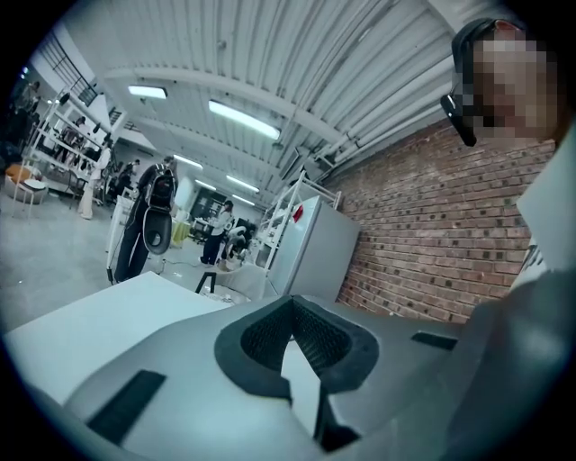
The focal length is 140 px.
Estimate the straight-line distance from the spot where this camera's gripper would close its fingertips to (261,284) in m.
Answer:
1.063

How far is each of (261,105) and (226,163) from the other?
2.746 metres

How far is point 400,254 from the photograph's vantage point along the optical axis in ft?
2.775

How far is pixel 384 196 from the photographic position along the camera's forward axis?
1177 millimetres

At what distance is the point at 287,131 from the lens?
7.090 feet

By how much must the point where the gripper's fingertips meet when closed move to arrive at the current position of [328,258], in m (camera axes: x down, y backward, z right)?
(0.200, -1.014, 0.323)

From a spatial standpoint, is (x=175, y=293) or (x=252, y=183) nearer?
(x=175, y=293)

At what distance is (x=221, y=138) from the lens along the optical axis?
2.901 metres

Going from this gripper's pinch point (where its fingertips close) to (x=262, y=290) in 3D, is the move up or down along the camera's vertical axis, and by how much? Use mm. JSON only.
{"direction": "down", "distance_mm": 434}

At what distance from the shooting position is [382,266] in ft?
3.159

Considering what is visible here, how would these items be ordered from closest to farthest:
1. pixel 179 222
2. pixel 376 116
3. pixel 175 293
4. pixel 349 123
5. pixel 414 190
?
pixel 175 293 < pixel 414 190 < pixel 376 116 < pixel 349 123 < pixel 179 222

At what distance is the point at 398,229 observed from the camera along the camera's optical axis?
3.079ft

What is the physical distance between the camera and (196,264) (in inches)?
100.45

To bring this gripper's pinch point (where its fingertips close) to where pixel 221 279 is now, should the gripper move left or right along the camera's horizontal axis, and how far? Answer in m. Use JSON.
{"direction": "left", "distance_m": 0.615}

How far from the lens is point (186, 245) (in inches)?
133.09

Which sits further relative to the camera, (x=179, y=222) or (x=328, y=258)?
(x=179, y=222)

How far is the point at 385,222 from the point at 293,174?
7.823ft

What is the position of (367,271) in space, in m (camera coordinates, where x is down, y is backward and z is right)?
(0.369, -1.069, 0.677)

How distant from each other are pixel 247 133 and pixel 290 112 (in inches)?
56.60

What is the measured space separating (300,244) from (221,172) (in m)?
4.468

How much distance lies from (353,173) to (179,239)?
3.774 meters

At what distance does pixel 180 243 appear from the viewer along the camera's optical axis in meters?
2.743

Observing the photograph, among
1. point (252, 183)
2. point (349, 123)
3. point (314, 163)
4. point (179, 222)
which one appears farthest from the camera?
point (252, 183)

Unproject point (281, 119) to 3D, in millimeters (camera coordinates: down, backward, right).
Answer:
(-1856, -1920, -151)

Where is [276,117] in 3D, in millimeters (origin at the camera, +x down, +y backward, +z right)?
(-1890, -1909, -227)

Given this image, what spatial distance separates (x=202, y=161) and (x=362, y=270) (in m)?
5.396

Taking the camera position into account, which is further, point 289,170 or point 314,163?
point 289,170
